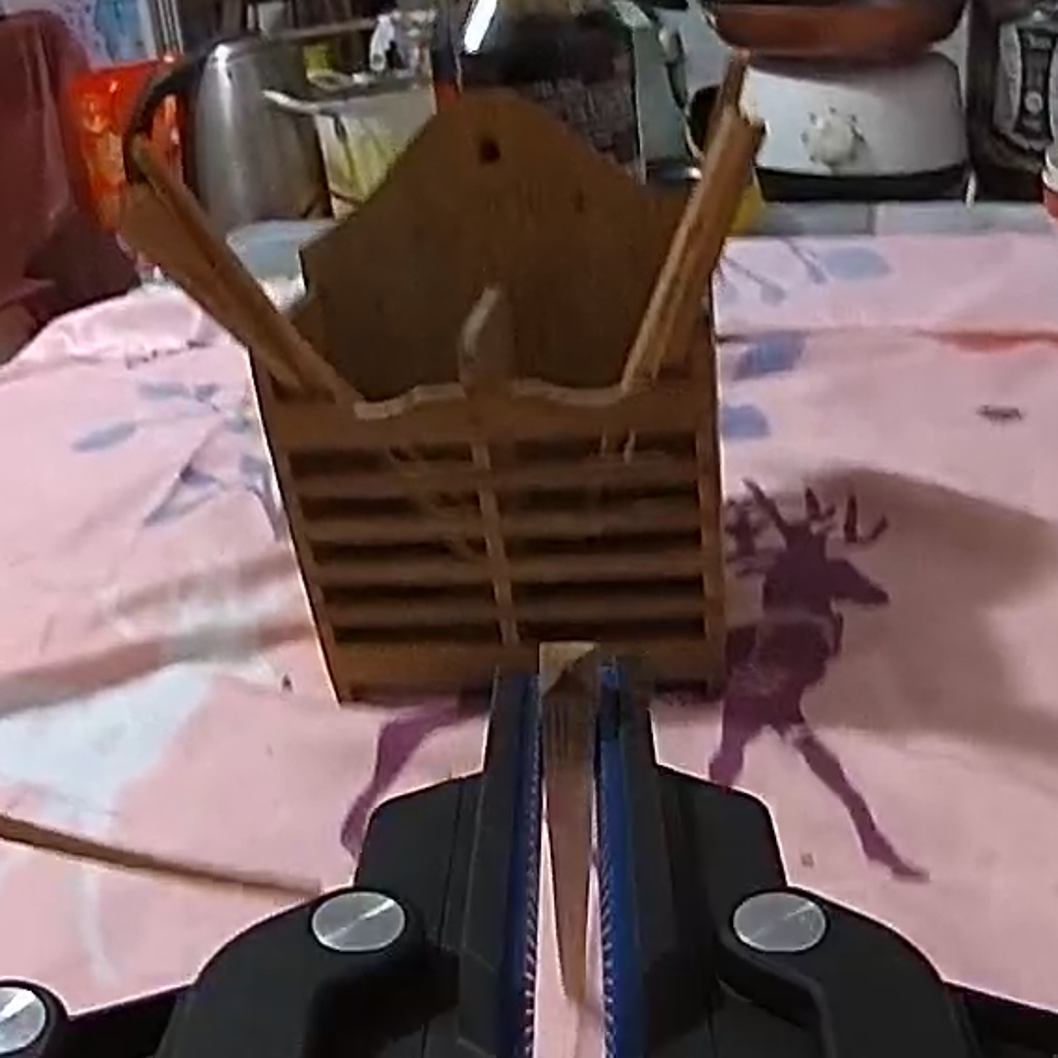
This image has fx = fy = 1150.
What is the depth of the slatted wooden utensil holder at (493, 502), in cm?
36.3
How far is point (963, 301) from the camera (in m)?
0.656
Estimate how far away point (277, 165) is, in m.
1.136
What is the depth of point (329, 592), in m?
0.386
